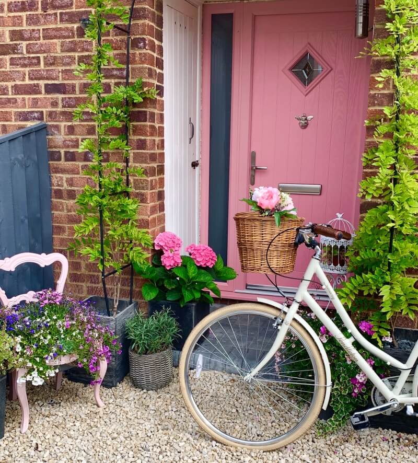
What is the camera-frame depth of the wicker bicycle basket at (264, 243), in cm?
231.2
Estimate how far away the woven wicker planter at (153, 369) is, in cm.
310.4
